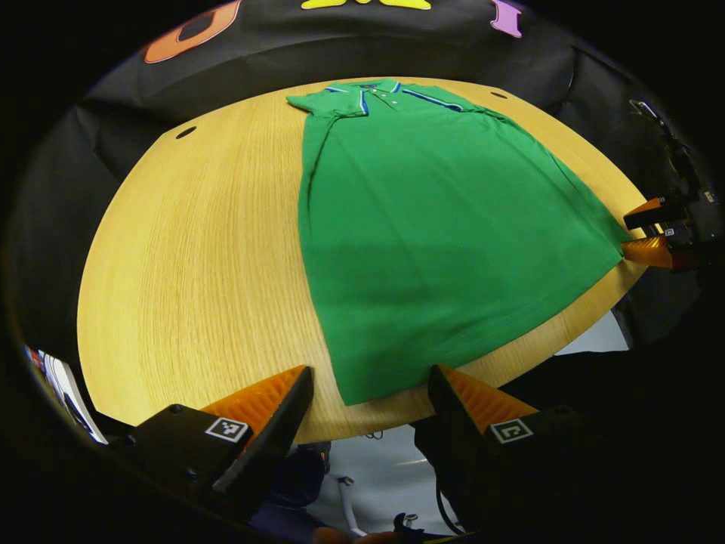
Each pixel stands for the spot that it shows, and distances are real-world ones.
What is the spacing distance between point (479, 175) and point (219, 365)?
28.7 centimetres

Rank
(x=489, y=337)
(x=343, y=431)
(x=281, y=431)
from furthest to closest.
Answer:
(x=489, y=337) → (x=343, y=431) → (x=281, y=431)

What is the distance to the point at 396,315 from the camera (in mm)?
143

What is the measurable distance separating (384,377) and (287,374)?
0.183 feet

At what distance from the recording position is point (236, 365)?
0.132 m

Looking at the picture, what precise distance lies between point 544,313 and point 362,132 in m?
0.282

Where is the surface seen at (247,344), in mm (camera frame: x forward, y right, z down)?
(139, -76, 53)

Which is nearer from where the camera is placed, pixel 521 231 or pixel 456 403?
pixel 456 403

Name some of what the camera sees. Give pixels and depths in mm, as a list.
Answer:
- light wooden table (198, 249): 175 mm

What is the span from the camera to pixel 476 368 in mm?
129

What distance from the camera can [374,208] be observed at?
0.182 metres

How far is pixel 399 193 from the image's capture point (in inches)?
7.47

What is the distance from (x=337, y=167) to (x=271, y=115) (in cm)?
24.9

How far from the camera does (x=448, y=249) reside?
0.531ft

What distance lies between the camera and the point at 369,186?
19.5 centimetres

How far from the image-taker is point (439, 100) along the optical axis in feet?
1.018

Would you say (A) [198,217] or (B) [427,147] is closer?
(A) [198,217]

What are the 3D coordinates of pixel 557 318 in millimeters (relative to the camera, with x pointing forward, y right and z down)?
(138, 150, 40)
